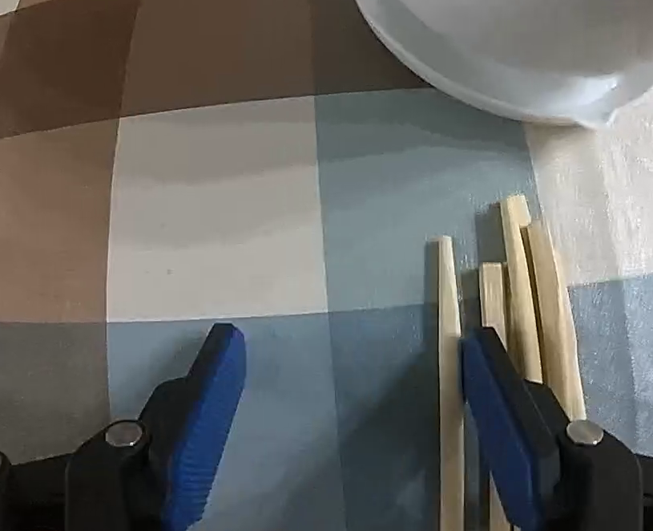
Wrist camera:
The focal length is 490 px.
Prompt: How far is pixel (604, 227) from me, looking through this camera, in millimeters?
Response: ~128 millimeters

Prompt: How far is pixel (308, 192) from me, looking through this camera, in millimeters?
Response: ~134 millimeters

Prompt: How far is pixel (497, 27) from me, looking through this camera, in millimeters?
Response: ~96 millimeters

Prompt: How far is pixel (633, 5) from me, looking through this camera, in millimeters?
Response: ~75 millimeters

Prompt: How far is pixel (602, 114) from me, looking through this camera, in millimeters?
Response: ~119 millimeters

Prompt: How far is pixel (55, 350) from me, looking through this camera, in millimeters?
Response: ~128 millimeters

